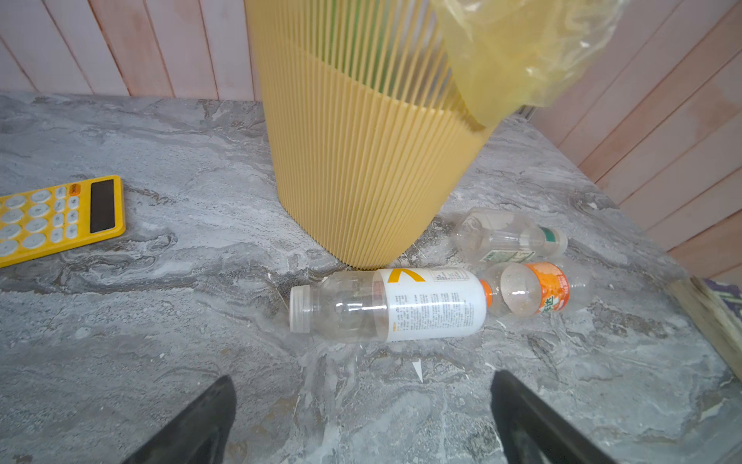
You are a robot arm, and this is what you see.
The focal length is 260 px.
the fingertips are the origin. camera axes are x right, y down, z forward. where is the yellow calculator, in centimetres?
(-30.9, -7.1, 16.7)
